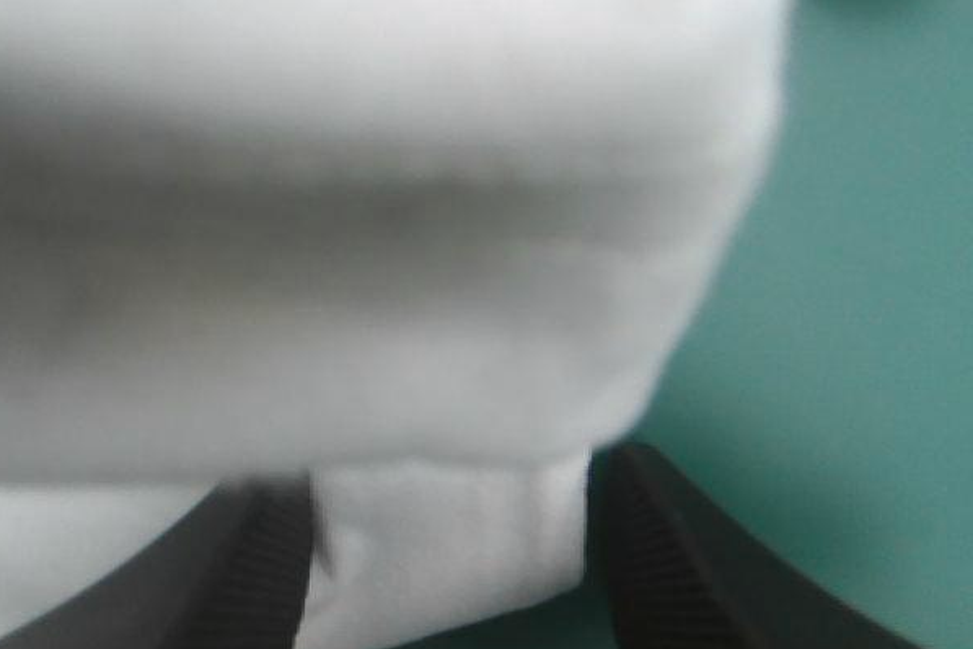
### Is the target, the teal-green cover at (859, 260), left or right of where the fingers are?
right

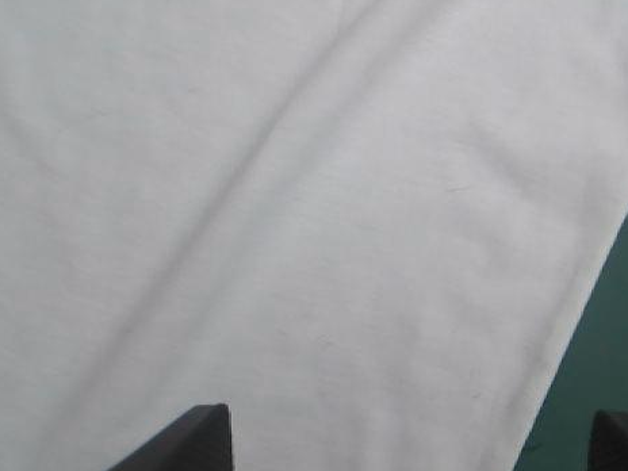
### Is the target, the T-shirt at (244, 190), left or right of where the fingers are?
left

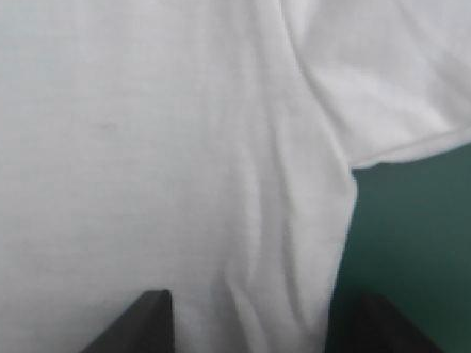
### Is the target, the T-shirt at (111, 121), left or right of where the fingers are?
left

